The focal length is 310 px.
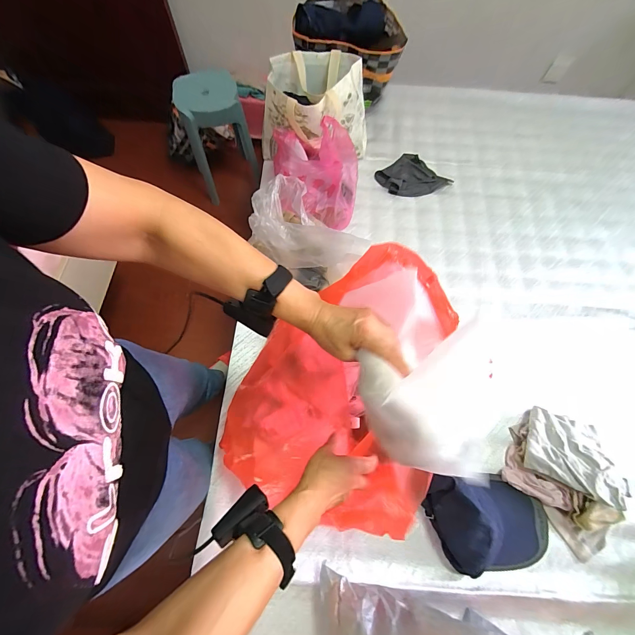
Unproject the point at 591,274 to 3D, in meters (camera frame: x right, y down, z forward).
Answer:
(0.753, -0.120, 0.851)

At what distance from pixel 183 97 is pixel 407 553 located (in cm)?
157.2

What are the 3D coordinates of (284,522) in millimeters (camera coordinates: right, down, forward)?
(-36, 226, 343)

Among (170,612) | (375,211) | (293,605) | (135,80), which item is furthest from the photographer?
(135,80)

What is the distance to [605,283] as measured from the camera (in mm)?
836

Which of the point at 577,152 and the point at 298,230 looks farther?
the point at 577,152

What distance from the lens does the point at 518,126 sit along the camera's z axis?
3.520 feet

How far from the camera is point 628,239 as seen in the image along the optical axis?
2.890ft

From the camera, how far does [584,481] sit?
1.908 ft

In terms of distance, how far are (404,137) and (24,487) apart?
1218 millimetres

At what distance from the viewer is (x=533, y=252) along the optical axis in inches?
34.99

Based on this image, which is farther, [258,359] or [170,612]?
[258,359]

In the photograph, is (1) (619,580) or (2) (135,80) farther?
(2) (135,80)

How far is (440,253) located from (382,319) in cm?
57.5

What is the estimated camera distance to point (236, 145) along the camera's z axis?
5.201ft

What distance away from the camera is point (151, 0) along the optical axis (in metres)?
1.165

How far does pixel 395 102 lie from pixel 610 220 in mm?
789

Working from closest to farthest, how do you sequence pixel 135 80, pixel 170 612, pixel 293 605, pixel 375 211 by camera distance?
1. pixel 170 612
2. pixel 293 605
3. pixel 375 211
4. pixel 135 80

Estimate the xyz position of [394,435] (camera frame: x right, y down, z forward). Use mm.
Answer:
(80, 122, 320)

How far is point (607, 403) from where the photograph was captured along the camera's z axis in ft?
2.361

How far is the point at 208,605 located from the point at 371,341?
0.284m

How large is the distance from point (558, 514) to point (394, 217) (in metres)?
0.804

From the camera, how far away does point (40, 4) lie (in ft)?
4.137
